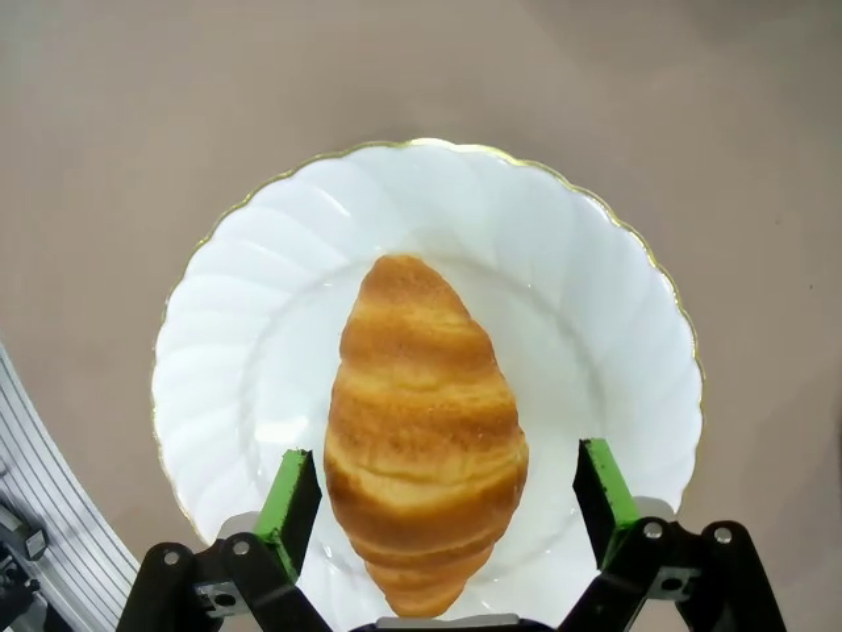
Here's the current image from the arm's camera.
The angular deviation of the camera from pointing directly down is 12°.
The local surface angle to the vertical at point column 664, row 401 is 78°.
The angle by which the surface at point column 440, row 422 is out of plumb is 65°.
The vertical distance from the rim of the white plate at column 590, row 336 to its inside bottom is 1 cm.
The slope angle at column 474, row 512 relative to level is 28°.
